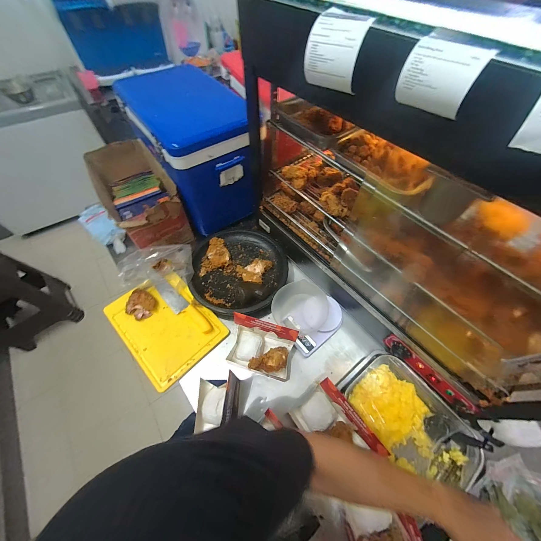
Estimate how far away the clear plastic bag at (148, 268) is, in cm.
76.9
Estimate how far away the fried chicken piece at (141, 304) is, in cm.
73.6
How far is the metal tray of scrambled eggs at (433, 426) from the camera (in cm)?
59.6
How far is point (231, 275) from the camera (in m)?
0.796
